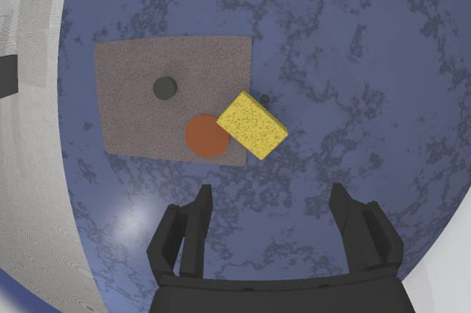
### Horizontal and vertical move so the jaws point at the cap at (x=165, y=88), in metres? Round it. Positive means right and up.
(-0.18, +0.03)

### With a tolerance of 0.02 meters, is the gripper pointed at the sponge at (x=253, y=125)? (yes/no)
no

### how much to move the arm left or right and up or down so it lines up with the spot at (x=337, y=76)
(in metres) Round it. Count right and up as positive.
(+0.15, +0.06)

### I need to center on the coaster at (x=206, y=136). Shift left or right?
left

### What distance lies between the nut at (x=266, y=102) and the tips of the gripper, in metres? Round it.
0.28

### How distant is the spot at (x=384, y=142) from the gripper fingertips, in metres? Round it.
0.40

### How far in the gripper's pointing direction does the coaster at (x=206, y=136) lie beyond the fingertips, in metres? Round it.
0.29

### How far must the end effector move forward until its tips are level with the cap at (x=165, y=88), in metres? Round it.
0.28

